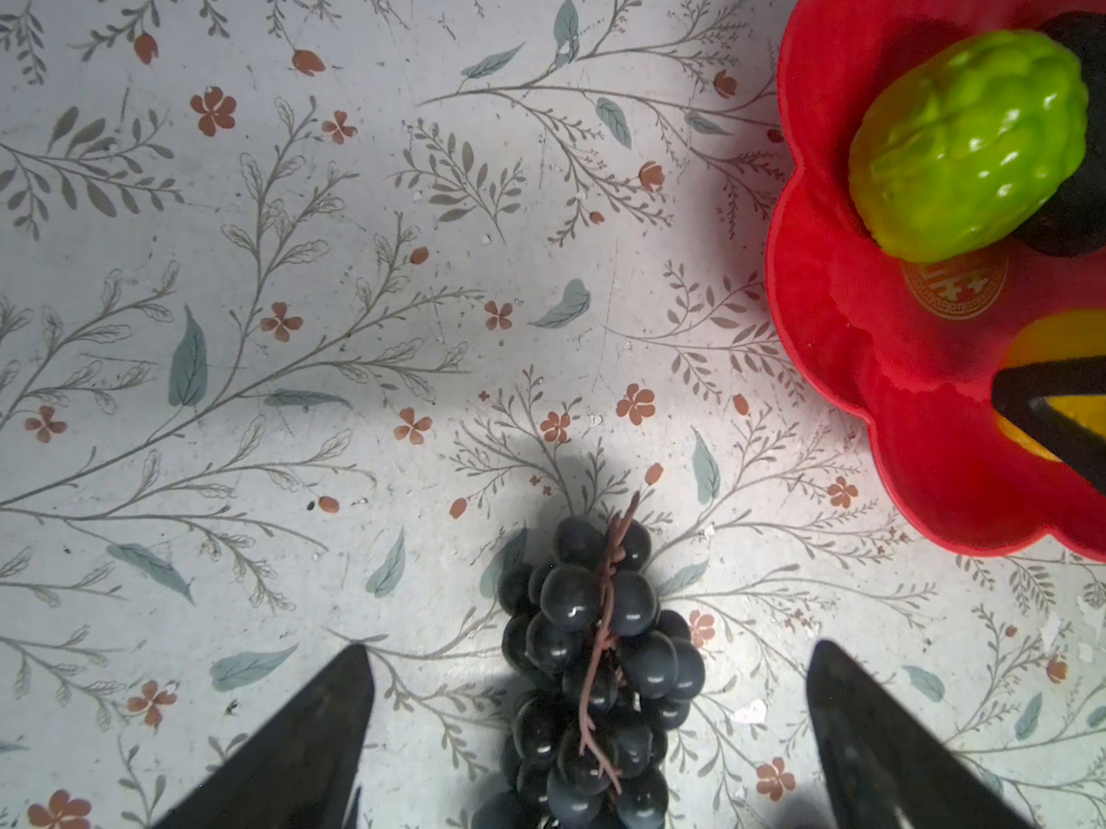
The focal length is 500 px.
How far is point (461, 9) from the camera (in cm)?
20.5
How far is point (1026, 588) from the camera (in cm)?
24.3
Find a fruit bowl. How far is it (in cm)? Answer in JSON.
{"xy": [898, 334], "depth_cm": 23.2}
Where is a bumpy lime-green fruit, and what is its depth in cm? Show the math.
Location: (971, 137)
Endpoints: (923, 63), (1021, 223)
Size in pixels = √((1021 - 923)² + (223 - 63)²) = 188 px
Real size ≈ 6.6 cm
Depth = focal length × real size / size in pixels = 500 × 6.6 / 188 = 17.6 cm
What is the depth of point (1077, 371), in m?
0.159
